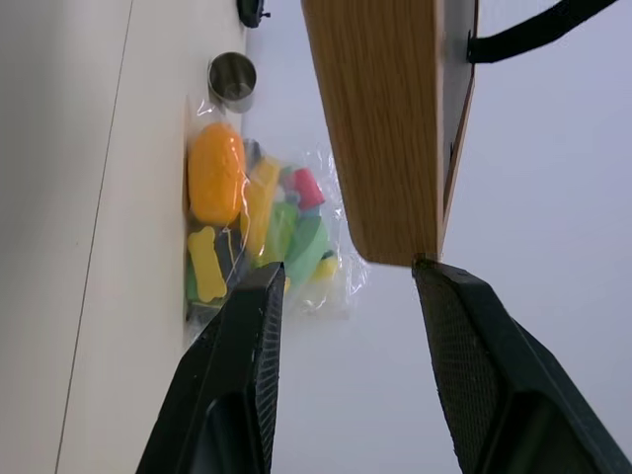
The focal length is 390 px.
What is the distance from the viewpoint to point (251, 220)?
1.163ft

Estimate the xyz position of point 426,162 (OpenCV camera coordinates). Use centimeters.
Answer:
(2.5, -1.7, 8.6)

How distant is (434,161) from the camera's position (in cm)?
8.6

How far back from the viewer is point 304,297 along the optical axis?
19.88 inches

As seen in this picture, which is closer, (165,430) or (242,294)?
(165,430)

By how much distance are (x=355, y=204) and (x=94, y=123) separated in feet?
0.66

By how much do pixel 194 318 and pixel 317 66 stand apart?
1.042 feet

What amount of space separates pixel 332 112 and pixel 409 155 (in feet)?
0.06

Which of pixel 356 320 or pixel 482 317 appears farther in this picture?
pixel 356 320

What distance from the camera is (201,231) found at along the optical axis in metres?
0.35

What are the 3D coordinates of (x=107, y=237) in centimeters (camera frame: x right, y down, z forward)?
(-12.9, 0.0, 24.3)

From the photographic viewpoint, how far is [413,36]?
6.9 centimetres

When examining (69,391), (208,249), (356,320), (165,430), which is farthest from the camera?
(356,320)

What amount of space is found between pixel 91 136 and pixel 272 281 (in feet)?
0.65

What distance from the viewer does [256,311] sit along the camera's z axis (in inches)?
2.86

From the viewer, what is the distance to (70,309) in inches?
8.08

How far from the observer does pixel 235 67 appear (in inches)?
17.50

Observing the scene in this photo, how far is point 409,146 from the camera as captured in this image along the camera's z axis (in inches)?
3.31

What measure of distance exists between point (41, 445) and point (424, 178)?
0.21 m

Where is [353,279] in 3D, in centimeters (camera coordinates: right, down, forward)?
(5.4, 5.7, 51.5)

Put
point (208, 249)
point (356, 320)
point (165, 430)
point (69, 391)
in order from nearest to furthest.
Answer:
point (165, 430)
point (69, 391)
point (208, 249)
point (356, 320)

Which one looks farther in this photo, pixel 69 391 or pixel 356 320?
pixel 356 320

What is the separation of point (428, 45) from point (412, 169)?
26mm
